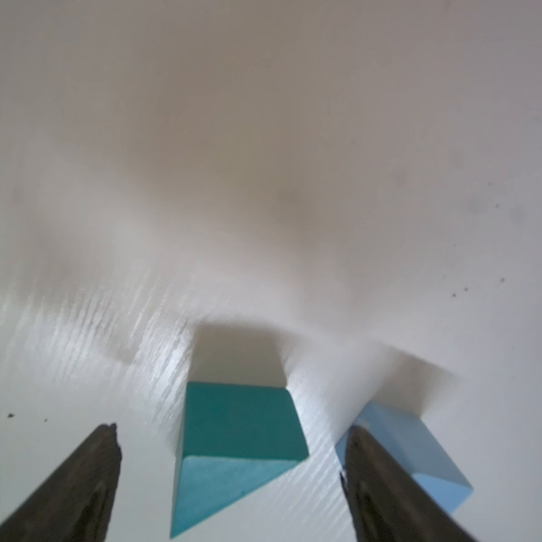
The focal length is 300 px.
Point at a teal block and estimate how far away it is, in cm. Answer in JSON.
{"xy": [243, 443], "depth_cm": 9.8}
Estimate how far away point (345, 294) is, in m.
0.108
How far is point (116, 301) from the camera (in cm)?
10.1
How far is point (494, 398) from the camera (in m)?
0.133
